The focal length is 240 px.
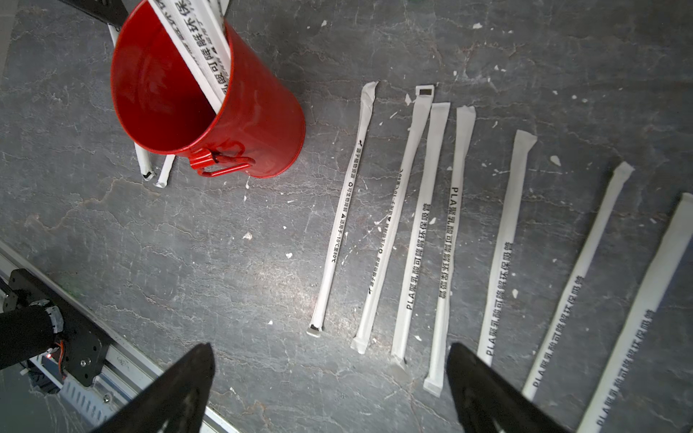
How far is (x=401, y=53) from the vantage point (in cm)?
22.2

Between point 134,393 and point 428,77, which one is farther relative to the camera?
point 134,393

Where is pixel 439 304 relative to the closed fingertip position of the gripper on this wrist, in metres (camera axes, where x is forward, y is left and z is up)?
(0.122, -0.094, -0.023)

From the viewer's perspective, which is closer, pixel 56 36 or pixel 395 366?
pixel 395 366

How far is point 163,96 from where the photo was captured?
0.615ft

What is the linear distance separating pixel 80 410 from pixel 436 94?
1.880ft

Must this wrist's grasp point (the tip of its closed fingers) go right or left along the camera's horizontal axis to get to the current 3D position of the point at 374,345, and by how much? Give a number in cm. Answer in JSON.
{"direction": "right", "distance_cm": 3.9}

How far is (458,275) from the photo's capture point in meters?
0.21

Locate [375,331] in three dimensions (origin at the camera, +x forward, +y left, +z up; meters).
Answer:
(0.233, -0.041, -0.103)

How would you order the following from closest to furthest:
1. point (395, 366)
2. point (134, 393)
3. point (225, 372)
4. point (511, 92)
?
point (511, 92) → point (395, 366) → point (225, 372) → point (134, 393)

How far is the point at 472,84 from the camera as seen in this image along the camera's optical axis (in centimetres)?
20.8

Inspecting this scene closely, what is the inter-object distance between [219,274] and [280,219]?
0.10m

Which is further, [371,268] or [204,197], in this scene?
[204,197]

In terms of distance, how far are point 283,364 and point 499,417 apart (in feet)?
0.78

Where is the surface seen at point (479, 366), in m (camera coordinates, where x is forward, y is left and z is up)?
(0.077, -0.047, -0.044)

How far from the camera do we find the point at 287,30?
0.820 ft

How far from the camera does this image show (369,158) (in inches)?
9.10

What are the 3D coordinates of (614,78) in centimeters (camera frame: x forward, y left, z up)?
(18.4, -21.3, 9.8)

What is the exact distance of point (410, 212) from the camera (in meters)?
0.22

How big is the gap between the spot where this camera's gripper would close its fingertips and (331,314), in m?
0.15

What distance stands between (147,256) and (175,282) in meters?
0.05

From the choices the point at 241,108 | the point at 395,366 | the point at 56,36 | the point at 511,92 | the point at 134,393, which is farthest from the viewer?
the point at 56,36

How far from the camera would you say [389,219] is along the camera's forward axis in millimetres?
224

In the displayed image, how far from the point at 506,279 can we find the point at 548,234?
0.05m

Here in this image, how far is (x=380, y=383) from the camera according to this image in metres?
0.23

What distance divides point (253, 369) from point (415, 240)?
219 millimetres

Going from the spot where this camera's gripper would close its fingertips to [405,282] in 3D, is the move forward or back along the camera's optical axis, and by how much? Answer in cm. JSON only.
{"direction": "forward", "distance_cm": 12.8}
